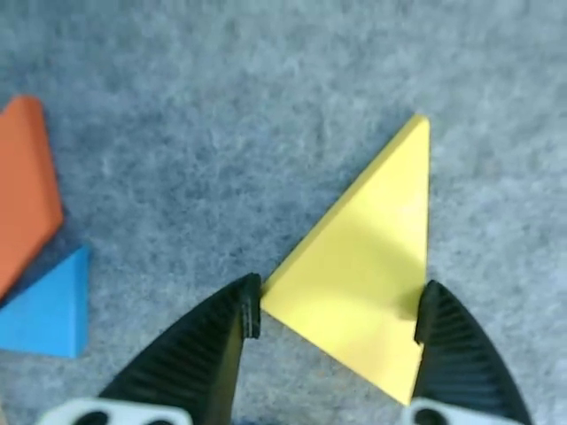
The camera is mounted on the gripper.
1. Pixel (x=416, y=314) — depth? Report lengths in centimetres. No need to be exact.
Maybe 11 centimetres.
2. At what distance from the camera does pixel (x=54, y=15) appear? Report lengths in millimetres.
Looks like 100 millimetres.
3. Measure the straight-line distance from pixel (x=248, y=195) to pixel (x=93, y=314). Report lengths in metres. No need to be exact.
Estimated: 0.06 metres.
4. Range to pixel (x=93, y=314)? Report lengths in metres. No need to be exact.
About 0.13 metres from the camera.
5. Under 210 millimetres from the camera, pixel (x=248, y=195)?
Yes.
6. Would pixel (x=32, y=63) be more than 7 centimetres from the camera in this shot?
Yes.
